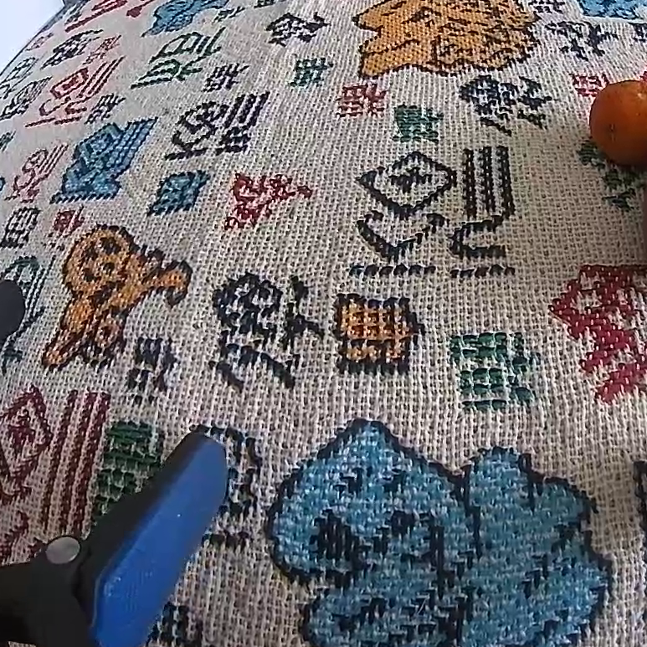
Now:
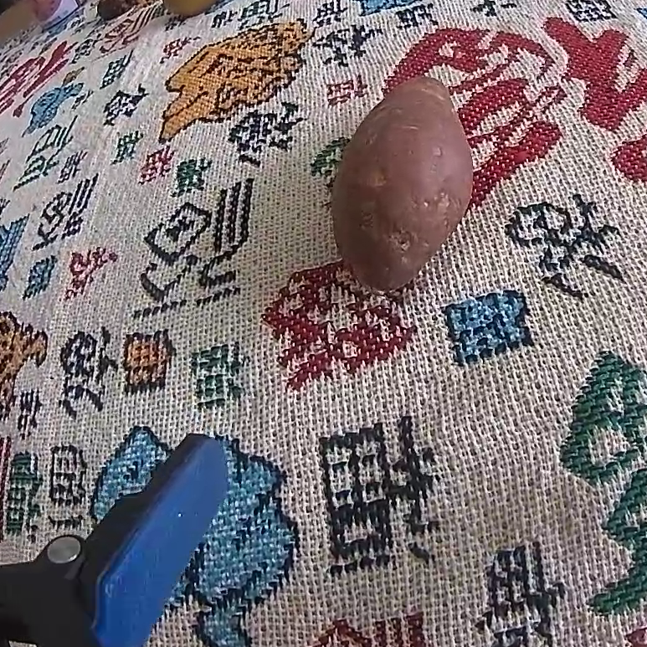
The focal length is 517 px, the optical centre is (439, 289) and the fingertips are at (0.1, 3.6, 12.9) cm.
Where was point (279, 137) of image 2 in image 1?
[528, 111]
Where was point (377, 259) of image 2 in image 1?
out of view
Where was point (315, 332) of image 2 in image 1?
[622, 339]
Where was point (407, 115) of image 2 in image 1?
out of view
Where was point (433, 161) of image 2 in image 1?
out of view
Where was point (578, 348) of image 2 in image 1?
out of view
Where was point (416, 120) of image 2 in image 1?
out of view
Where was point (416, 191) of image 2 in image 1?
out of view
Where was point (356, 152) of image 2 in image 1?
out of view
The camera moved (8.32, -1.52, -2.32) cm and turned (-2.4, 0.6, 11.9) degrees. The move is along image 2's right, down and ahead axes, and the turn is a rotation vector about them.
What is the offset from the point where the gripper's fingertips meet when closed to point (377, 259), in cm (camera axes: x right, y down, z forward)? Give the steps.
Same point in image 1: out of view, so can't triangulate
Depth by eye ≈ 13.7 cm
Right of the camera = (x - centre x) × depth / focal length = (377 - 439) × 13.7 / 517 = -1.6 cm
Down from the camera = (y - centre y) × depth / focal length = (259 - 289) × 13.7 / 517 = -0.8 cm
Offset = (right, down, depth) - fingertips = (-1.6, -0.8, 13.7) - (0.1, 3.6, 12.9) = (-1.7, -4.4, 0.8) cm
Between the fingers? no
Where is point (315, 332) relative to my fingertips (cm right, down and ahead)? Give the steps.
Same point in image 1: (622, 339)
Lens distortion: small
With the camera's turn undone = (622, 339) rotated by (2.4, -0.6, -11.9) degrees = (620, 279)
Disparity in x = 620 - 315 = 305 px
Pixels from centre = 620 - 439 = 181 px
Depth = (focal length × move right - pixels from centre × move ahead) / disparity = (517 × 8.32 - 181 × (-2.32)) / 305 = (4301.44 - (-419.92)) / 305 = 4721.36 / 305 = 15.5 cm
Right of the camera = (x - centre x) × depth / focal length = (315 - 439) × 15.5 / 517 = -3.7 cm
Down from the camera = (y - centre y) × depth / focal length = (332 - 289) × 15.5 / 517 = 1.3 cm
Offset = (right, down, depth) - fingertips = (-3.7, 1.3, 15.5) - (0.1, 3.6, 12.9) = (-3.8, -2.3, 2.6) cm
Between the fingers? no
